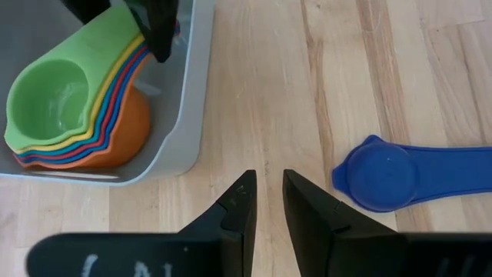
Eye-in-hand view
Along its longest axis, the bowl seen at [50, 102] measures 0.092 m.
